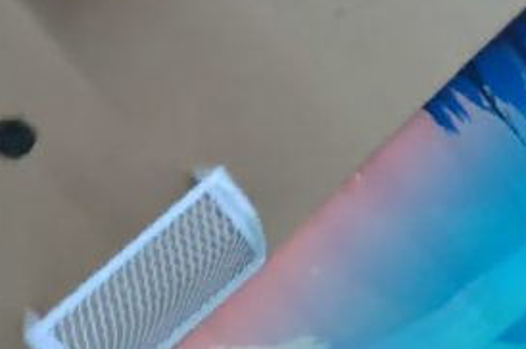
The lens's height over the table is 439 mm.
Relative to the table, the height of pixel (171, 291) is 43 mm.
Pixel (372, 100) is 0 mm above the table.
